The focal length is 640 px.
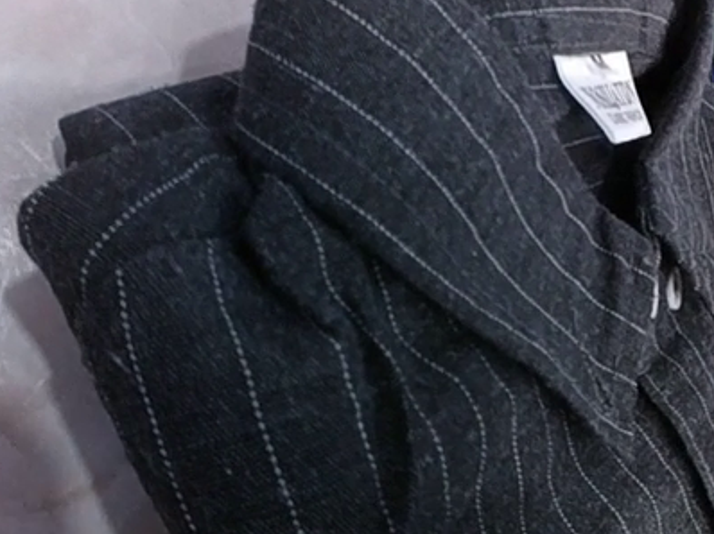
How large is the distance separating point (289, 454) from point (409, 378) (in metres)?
0.020

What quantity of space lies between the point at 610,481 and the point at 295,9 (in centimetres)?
10.0

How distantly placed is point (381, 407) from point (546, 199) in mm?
56

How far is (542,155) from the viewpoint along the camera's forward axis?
0.361ft

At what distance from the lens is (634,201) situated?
0.460ft

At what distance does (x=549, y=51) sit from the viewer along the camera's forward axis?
0.124 m

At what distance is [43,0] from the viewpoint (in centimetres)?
10.6

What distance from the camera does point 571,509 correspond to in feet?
0.335

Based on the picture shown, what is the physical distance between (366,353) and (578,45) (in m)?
0.091

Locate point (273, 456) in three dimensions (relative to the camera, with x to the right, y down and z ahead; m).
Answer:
(-0.009, 0.021, 0.068)

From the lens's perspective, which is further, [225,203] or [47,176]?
[47,176]

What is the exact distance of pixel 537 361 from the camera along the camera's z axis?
99mm

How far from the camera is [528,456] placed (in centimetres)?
9.8

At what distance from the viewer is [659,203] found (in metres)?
0.135

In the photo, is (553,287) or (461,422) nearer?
(461,422)

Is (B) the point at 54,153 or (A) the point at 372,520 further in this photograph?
(B) the point at 54,153

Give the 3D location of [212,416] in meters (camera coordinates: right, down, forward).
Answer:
(-0.016, 0.016, 0.067)

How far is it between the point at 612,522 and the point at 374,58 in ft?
0.300

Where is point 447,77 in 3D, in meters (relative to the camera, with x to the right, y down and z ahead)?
(0.013, -0.028, 0.092)

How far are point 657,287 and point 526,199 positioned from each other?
1.93 inches

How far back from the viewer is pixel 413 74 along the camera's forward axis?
8.9 centimetres
